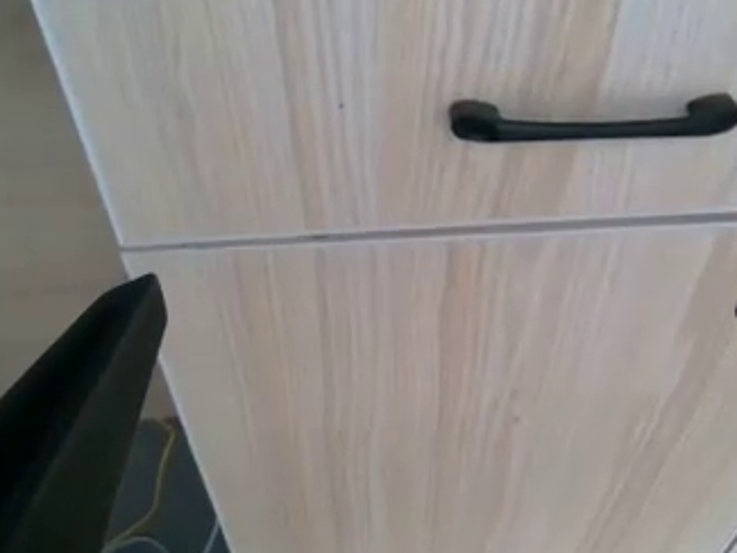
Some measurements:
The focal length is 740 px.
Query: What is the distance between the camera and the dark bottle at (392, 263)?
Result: Not in the image
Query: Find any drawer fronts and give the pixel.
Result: (588, 180)
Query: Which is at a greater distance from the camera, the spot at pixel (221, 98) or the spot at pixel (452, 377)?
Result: The spot at pixel (452, 377)
